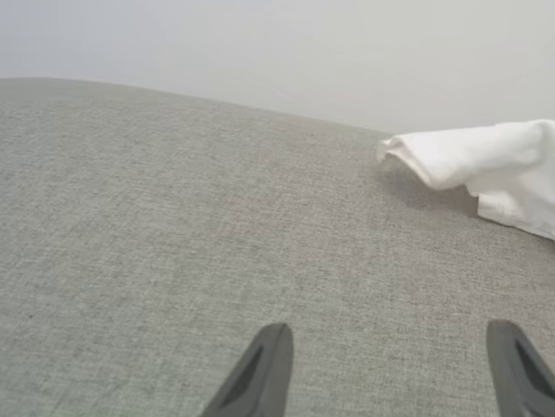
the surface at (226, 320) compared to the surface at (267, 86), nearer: The surface at (226, 320).
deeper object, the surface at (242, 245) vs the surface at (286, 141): The surface at (286, 141).
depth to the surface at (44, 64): 0.620 m.
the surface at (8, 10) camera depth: 0.600 m.
